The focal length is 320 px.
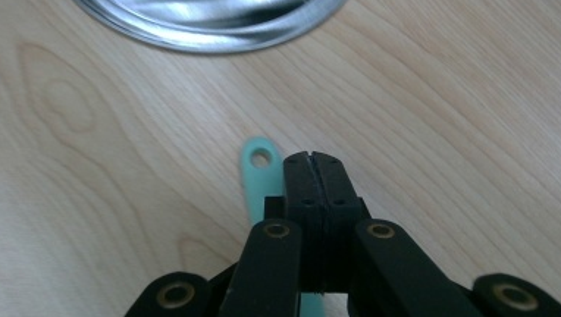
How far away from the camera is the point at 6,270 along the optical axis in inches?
4.07

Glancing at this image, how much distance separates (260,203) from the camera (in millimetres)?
116

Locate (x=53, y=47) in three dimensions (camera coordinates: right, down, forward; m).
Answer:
(-0.089, -0.044, 0.125)

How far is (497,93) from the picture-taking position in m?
0.141

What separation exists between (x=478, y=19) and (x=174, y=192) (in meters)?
0.158

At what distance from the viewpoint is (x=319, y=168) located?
0.304 feet

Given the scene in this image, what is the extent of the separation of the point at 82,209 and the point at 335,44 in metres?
0.118

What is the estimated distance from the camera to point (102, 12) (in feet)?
0.421

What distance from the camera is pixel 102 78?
123mm

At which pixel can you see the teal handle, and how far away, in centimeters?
(254, 181), 11.8 centimeters

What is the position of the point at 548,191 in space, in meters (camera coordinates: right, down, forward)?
(0.112, 0.014, 0.131)

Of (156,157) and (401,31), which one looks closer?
(156,157)

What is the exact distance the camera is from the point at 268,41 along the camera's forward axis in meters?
0.134

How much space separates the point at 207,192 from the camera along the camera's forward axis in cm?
11.7

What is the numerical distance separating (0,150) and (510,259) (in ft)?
0.635

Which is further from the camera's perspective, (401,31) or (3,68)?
(401,31)

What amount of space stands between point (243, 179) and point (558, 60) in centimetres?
15.8
